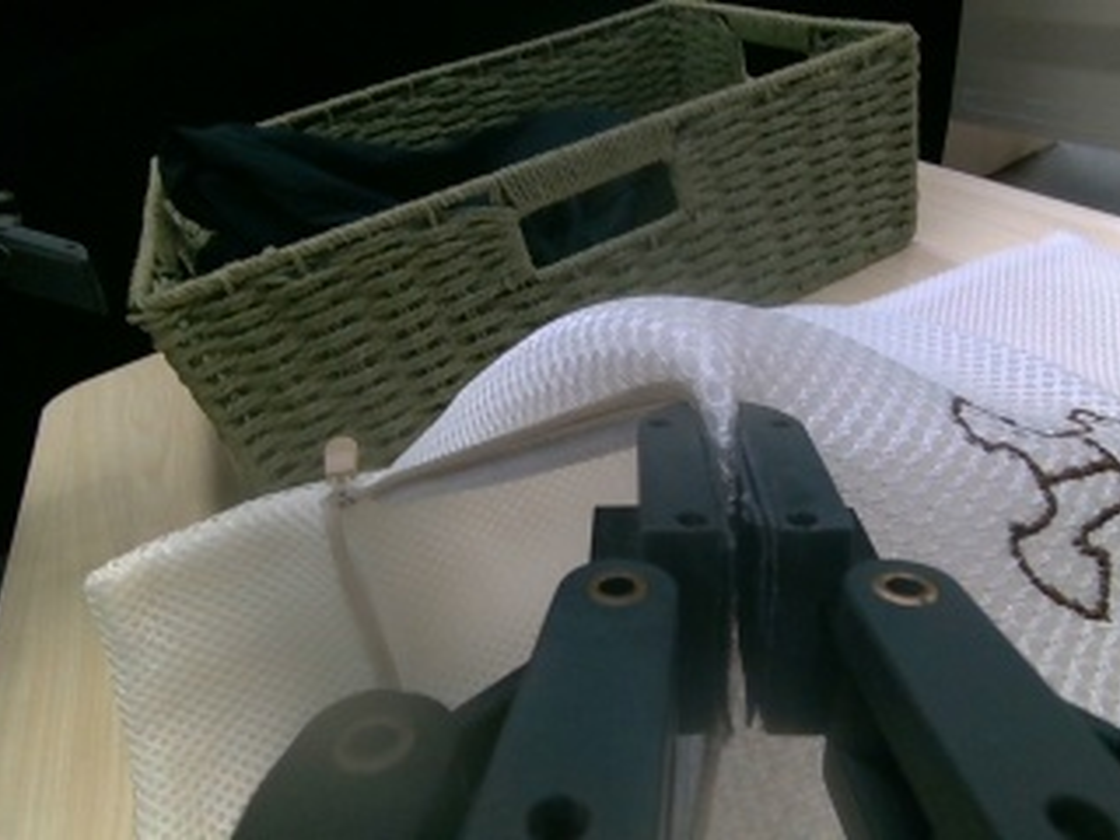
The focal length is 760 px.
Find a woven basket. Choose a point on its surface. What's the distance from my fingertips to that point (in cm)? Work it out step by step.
Where the fingertips would meet: pixel (706, 463), depth ≈ 11.2 cm
Woven basket: pixel (323, 341), depth ≈ 31.9 cm
Ahead = object depth - fingertip depth = 31.9 - 11.2 = 20.7 cm
Right of the fingertips ≈ -14.4 cm
Down from the fingertips ≈ -3.9 cm
Distance = √(ahead² + right² + down²) = √(20.7² + (-14.4)² + (-3.9)²) = 25.5 cm
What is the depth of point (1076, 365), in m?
0.329
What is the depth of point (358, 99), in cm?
50.1
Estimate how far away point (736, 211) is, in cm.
38.0
